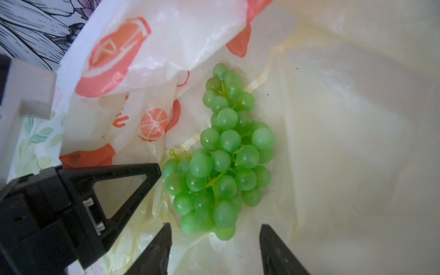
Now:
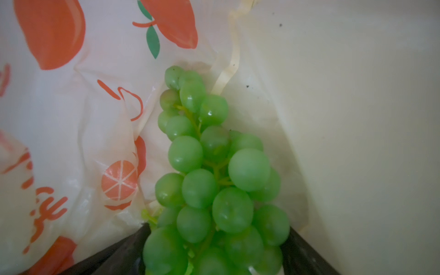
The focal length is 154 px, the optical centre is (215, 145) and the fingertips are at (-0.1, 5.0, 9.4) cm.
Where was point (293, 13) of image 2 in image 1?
[308, 64]
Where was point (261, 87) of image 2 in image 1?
[278, 98]
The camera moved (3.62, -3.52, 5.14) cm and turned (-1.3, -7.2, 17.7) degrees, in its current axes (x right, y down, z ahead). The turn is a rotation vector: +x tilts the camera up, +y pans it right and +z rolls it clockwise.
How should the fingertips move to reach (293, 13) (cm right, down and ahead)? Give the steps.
Match in image 1: (308, 64)
Lens distortion: small, but non-square pixels can throw off triangulation
Estimated depth ≈ 9.9 cm
Right of the camera ≈ 5.0 cm
Down from the camera ≈ -7.9 cm
Offset = (right, down, depth) - fingertips = (5.0, -7.9, 9.9) - (-0.1, 5.0, 9.4) = (5.1, -12.9, 0.5) cm
If I closed now, would that point be between the fingertips? no
